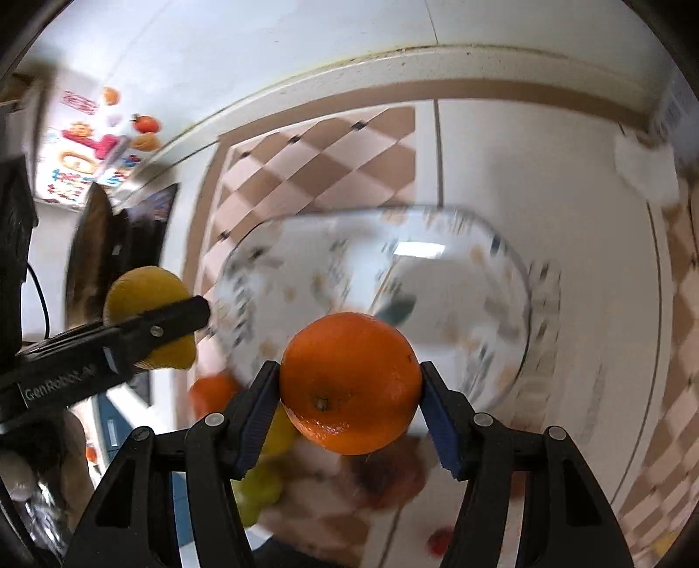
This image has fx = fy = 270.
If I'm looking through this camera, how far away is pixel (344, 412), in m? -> 0.086 m
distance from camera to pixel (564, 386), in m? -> 0.150 m
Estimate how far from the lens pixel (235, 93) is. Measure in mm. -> 261 mm
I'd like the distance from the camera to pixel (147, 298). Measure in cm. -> 11.4 cm
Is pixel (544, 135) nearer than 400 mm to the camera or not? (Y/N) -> Y
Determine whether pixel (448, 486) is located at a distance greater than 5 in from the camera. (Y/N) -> Y
